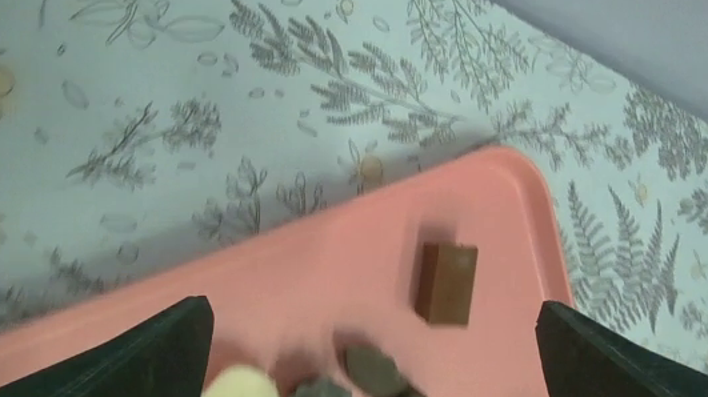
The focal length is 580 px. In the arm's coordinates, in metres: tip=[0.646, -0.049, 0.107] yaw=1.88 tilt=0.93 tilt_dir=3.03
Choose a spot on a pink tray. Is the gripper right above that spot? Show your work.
Pink tray: pixel (310, 285)
Spot straight below the gripper: (268, 274)
Error right in the image ~ 0.018 m
Error up in the image ~ -0.006 m
Image right, in the arm's axes = (cos(yaw), sin(yaw)) = (cos(1.88), sin(1.88)) = (-0.304, 0.953)
Image up, in the arm's axes = (-sin(yaw), cos(yaw)) = (-0.953, -0.304)
Move = error right * image right + error up * image up = 0.018 * (-0.304, 0.953) + (-0.006) * (-0.953, -0.304) = (0.000, 0.019) m
New position = tip + move = (0.646, -0.049) + (0.000, 0.019) = (0.646, -0.030) m
Length of the move = sqrt(0.000**2 + 0.019**2) = 0.019 m
Lined up (within 0.02 m)? 0.019 < 0.02, so yes
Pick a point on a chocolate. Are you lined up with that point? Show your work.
Chocolate: pixel (447, 273)
Spot straight below the gripper: (268, 274)
Error right in the image ~ 0.079 m
Error up in the image ~ -0.002 m
Image right, in the arm's axes = (cos(yaw), sin(yaw)) = (cos(1.88), sin(1.88)) = (-0.304, 0.953)
Image up, in the arm's axes = (-sin(yaw), cos(yaw)) = (-0.953, -0.304)
Move = error right * image right + error up * image up = 0.079 * (-0.304, 0.953) + (-0.002) * (-0.953, -0.304) = (-0.022, 0.076) m
New position = tip + move = (0.646, -0.049) + (-0.022, 0.076) = (0.624, 0.027) m
Length of the move = sqrt((-0.022)**2 + 0.076**2) = 0.079 m
Lined up (within 0.02 m)? 0.079 >= 0.02, so no
